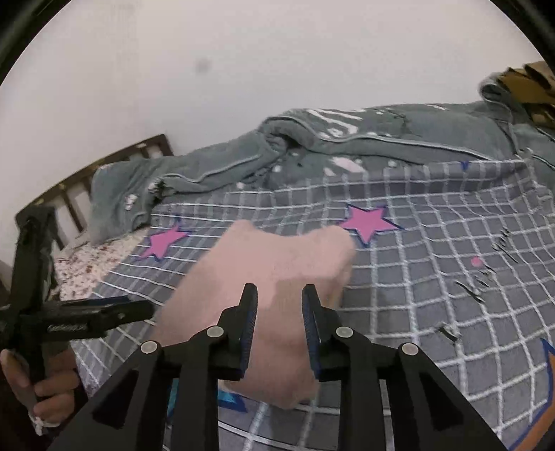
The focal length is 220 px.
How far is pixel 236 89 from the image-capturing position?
84.4 cm

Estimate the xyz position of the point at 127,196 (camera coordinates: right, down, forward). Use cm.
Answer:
(-58.8, -11.9, 70.6)

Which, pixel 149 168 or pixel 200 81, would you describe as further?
pixel 200 81

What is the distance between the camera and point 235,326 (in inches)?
3.27

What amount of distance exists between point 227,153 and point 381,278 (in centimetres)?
54.2

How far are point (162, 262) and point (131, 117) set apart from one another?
3.430 feet

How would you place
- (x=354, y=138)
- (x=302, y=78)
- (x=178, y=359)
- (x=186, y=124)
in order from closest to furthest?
(x=178, y=359)
(x=354, y=138)
(x=302, y=78)
(x=186, y=124)

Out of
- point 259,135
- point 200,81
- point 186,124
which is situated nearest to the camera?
point 259,135

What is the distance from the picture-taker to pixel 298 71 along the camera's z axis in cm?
70.9

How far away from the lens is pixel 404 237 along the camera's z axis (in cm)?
29.8

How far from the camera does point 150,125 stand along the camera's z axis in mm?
1066

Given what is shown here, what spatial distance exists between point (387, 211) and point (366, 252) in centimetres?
12.0

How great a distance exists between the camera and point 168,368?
0.197 feet

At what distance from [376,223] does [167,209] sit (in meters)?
0.54

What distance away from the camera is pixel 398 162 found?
0.40m

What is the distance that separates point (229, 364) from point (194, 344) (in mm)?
15

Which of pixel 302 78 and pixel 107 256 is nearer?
pixel 107 256

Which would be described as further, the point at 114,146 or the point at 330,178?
the point at 114,146

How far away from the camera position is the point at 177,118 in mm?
1031

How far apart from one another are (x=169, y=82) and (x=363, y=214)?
47.86 inches

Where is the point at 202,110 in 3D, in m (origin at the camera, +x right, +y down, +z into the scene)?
(-0.379, -0.588, 0.959)

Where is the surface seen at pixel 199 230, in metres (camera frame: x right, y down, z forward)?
(-0.187, 0.011, 0.503)

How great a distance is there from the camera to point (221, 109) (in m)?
0.93
